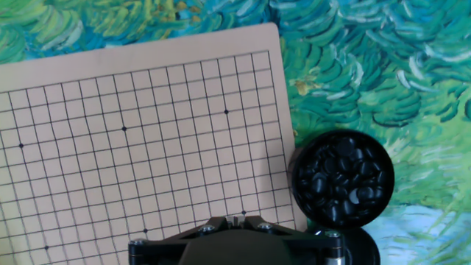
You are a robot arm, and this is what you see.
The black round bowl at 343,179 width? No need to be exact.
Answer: approx. 5 in
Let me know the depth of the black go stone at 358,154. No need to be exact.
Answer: approx. 17 in
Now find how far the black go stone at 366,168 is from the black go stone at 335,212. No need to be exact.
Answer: approx. 3 in
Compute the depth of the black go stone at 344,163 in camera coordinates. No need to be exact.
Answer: approx. 17 in
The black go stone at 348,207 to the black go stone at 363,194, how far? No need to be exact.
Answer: approx. 1 in
